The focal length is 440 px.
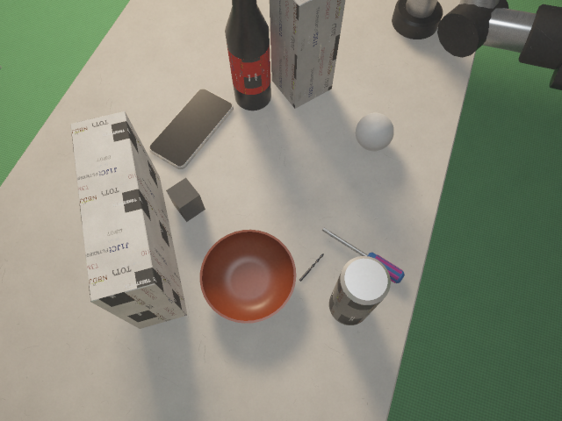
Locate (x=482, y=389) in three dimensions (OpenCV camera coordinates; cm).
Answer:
(58.7, 52.3, 128.8)

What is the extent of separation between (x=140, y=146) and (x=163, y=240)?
0.401ft

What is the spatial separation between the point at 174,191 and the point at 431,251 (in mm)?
1085

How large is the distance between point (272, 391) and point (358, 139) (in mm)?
370

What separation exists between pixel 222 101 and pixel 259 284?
307 millimetres

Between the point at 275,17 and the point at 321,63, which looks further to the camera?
the point at 321,63

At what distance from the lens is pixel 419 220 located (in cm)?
63.5

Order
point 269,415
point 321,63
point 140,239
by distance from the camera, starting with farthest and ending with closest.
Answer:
1. point 321,63
2. point 269,415
3. point 140,239

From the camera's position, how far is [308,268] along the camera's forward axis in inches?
23.78

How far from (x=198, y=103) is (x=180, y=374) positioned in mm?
410

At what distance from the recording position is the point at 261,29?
0.581 metres

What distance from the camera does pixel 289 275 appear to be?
1.912 ft

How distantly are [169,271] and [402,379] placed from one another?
1004 mm

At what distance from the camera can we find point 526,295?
1.401 meters

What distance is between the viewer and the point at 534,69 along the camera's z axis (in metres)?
1.770

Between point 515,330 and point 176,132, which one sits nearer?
point 176,132

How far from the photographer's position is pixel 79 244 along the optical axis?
622 millimetres

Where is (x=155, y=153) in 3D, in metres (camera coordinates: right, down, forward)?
(-0.190, -0.086, 0.673)

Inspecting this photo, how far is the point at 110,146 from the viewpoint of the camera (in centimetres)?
49.7

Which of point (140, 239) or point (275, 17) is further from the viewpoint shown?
point (275, 17)

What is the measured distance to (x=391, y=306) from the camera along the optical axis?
585mm

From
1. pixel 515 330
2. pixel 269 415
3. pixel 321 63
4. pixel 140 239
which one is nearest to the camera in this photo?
pixel 140 239

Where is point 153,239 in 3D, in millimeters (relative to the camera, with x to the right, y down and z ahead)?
(-139, 31, 483)
